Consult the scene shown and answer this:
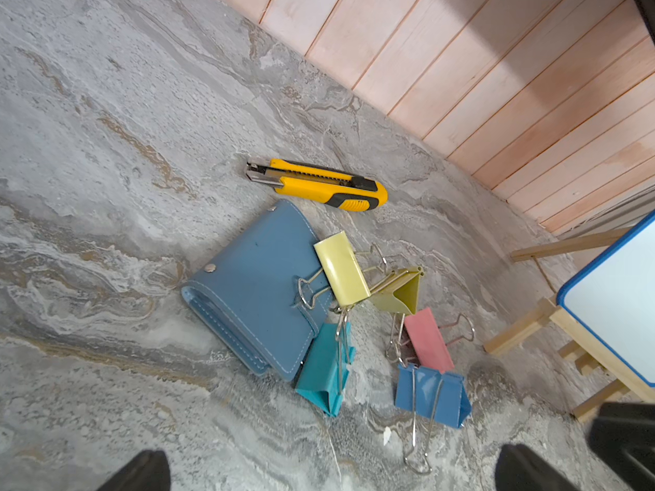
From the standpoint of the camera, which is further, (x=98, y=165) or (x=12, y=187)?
(x=98, y=165)

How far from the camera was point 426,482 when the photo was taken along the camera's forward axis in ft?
0.809

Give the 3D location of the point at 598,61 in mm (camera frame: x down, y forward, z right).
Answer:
(-235, 483, 373)

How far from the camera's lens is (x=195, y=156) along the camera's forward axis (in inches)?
9.98

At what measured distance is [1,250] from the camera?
0.537 ft

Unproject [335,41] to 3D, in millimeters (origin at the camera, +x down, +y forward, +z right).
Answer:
(-235, 440, 11)

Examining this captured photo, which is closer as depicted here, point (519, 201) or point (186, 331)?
point (186, 331)

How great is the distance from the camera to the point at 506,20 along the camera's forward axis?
43.6cm

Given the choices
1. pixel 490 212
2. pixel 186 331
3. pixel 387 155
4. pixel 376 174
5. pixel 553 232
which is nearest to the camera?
pixel 186 331

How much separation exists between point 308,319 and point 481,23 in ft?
1.370

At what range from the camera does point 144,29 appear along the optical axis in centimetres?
28.0

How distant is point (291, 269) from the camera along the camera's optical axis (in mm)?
234

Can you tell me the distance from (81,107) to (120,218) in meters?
0.074

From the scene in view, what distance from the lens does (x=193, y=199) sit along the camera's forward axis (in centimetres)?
23.6

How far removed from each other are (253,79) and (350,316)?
0.224 metres

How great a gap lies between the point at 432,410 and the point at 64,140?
27.8 centimetres

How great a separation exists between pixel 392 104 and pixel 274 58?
8.12 inches

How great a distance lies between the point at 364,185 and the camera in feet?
1.089

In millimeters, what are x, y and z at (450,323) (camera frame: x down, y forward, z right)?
(75, 352, 127)

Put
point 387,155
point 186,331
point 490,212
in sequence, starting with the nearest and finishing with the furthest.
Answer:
1. point 186,331
2. point 387,155
3. point 490,212

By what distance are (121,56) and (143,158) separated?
0.082 meters

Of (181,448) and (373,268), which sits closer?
(181,448)

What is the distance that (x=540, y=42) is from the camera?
457 mm
